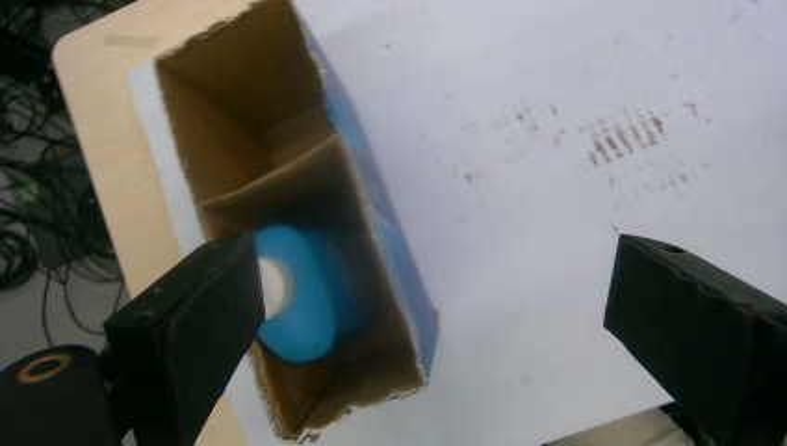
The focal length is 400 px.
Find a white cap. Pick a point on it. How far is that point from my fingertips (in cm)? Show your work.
Where the fingertips would meet: at (428, 249), depth ≈ 11.4 cm
White cap: at (273, 274), depth ≈ 22.3 cm
Forward = object depth - fingertip depth = 22.3 - 11.4 = 10.9 cm
Right of the fingertips ≈ -7.6 cm
Down from the fingertips ≈ 2.1 cm
Straight-line distance = sqrt(forward^2 + right^2 + down^2) = sqrt(10.9^2 + (-7.6)^2 + 2.1^2) = 13.5 cm
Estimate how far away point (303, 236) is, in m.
0.25
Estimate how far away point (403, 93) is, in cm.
39.0
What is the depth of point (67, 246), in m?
1.17
